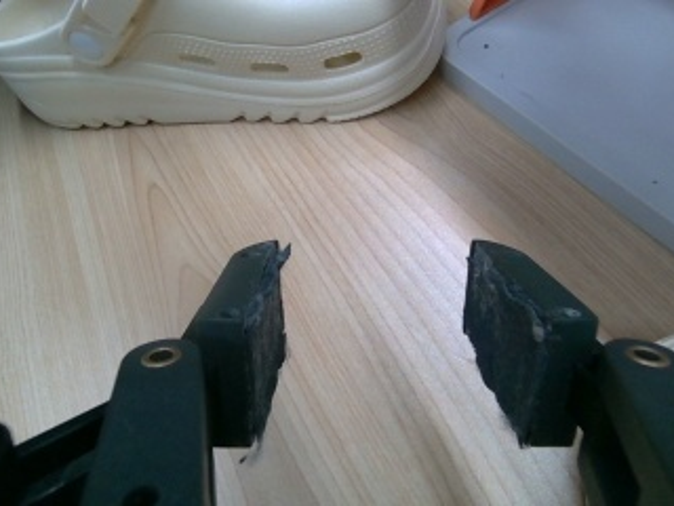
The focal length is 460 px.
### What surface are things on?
They are on a light wood-grain surface.

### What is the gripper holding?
The gripper isn't holding anything.

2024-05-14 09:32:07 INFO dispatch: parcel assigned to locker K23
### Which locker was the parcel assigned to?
Locker K23

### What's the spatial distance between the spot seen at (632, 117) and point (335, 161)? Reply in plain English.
13.0 cm or so.

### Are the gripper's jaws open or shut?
The jaws are open.

